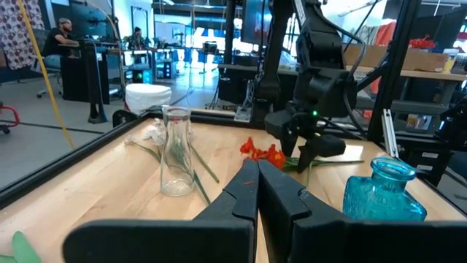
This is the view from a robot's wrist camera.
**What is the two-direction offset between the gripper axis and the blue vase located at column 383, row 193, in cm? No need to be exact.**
16 centimeters to the right / 10 centimeters down

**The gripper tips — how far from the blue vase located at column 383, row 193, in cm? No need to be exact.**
22 centimeters

